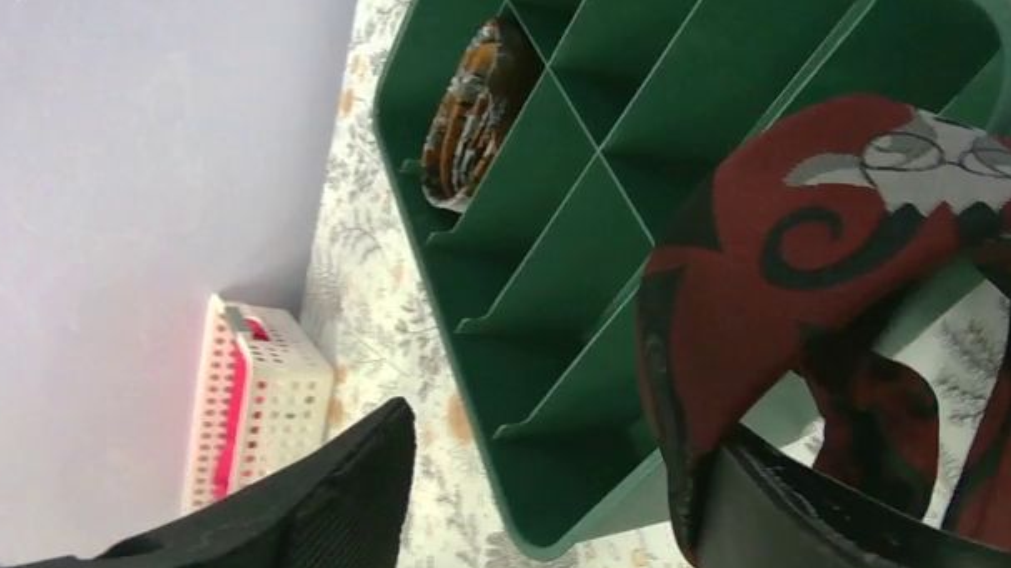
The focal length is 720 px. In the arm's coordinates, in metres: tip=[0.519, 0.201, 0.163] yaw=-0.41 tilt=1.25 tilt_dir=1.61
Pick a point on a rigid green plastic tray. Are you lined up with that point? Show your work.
Rigid green plastic tray: at (705, 24)
Spot straight below the gripper: (923, 418)
Gap right in the image ≈ -0.034 m
Gap up in the image ≈ 0.136 m
Image right, in the arm's axes = (cos(yaw), sin(yaw)) = (cos(-0.41), sin(-0.41)) = (0.917, -0.399)
Image up, in the arm's axes = (-sin(yaw), cos(yaw)) = (0.399, 0.917)
Move = gap right × image right + gap up × image up = -0.034 × (0.917, -0.399) + 0.136 × (0.399, 0.917) = (0.023, 0.138) m
Goal = tip + move = (0.519, 0.201) + (0.023, 0.138) = (0.542, 0.339) m
Length of the move = √(0.023² + 0.138²) = 0.140 m
Lined up (within 0.02 m)? 0.140 ≥ 0.02, so no
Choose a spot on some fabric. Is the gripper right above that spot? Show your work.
Fabric: at (500, 70)
Spot straight below the gripper: (923, 418)
Gap right in the image ≈ -0.141 m
Gap up in the image ≈ 0.160 m
Image right, in the arm's axes = (cos(yaw), sin(yaw)) = (cos(-0.41), sin(-0.41)) = (0.917, -0.399)
Image up, in the arm's axes = (-sin(yaw), cos(yaw)) = (0.399, 0.917)
Move = gap right × image right + gap up × image up = -0.141 × (0.917, -0.399) + 0.160 × (0.399, 0.917) = (-0.065, 0.203) m
Goal = tip + move = (0.519, 0.201) + (-0.065, 0.203) = (0.454, 0.404) m
Length of the move = √((-0.065)² + 0.203²) = 0.213 m
Lined up (within 0.02 m)? 0.213 ≥ 0.02, so no
